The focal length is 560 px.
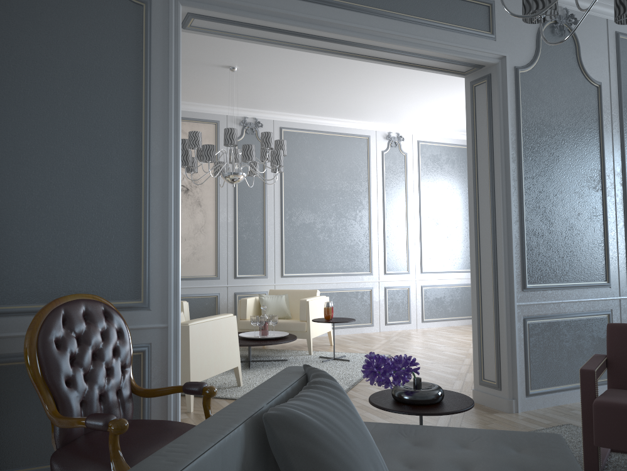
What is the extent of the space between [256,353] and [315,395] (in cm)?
462

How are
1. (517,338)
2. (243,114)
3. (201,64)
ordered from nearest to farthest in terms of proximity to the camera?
(517,338)
(201,64)
(243,114)

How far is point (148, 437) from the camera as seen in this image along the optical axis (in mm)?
2009

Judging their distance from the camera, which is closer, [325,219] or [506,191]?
[506,191]

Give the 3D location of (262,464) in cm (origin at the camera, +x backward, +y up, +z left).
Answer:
(-107, -44, 10)

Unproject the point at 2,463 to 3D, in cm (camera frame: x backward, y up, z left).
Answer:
(-226, -92, 125)

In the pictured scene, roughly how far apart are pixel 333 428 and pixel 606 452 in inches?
85.2

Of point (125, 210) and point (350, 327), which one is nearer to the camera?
point (125, 210)

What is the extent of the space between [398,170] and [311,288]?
205 centimetres

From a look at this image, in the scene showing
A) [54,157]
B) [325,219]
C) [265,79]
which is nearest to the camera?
[54,157]

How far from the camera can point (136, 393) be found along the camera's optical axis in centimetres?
232

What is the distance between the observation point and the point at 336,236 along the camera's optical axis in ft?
23.3

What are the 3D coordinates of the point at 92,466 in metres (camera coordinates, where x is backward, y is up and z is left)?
(-1.83, -0.75, 0.72)

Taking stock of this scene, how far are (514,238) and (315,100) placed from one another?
339 centimetres

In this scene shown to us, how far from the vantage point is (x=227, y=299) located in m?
6.44

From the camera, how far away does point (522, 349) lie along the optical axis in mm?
3497

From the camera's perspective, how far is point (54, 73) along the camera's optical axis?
2396 mm

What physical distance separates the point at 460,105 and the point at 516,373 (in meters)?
3.92

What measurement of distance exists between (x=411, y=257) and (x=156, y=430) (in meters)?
5.83

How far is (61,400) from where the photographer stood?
6.54 ft

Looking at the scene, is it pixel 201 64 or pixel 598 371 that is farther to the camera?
pixel 201 64

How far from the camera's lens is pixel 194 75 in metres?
5.35

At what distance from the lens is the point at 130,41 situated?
2541 millimetres
